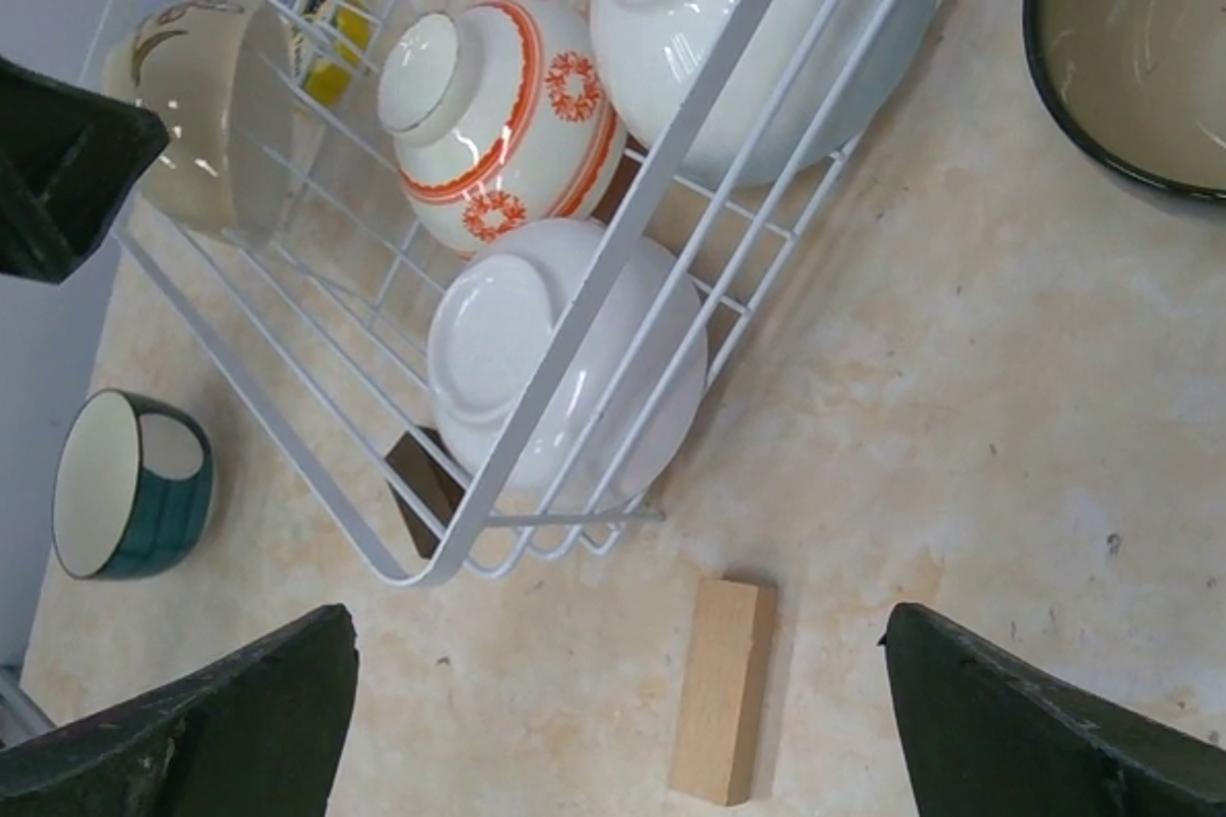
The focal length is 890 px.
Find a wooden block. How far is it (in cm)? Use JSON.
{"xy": [737, 608], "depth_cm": 30.4}
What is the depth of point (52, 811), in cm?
7.0
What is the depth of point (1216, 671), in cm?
23.2
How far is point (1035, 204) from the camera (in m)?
0.28
